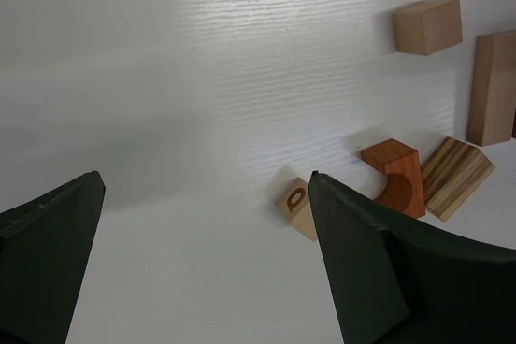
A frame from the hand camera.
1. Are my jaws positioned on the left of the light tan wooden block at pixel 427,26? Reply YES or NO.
YES
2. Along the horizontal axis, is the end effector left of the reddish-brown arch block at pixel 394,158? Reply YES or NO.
YES
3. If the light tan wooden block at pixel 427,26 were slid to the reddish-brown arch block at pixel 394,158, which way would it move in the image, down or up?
down
